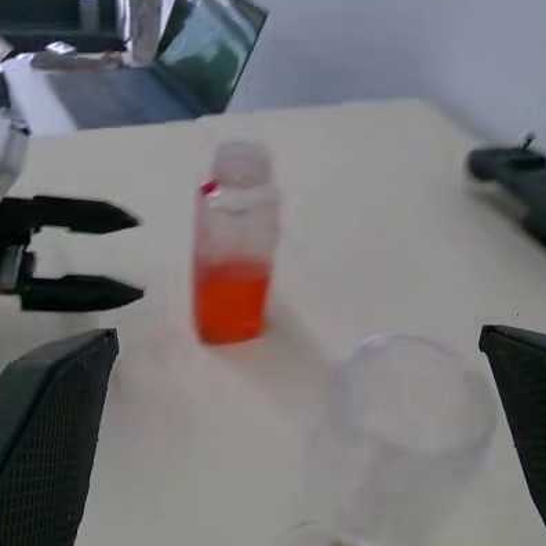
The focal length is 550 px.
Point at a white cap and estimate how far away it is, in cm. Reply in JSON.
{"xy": [243, 162], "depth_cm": 36.8}
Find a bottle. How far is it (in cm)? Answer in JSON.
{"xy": [240, 204], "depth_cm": 36.4}
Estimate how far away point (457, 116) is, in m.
0.825
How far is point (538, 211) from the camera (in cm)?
57.8
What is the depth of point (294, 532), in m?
0.320
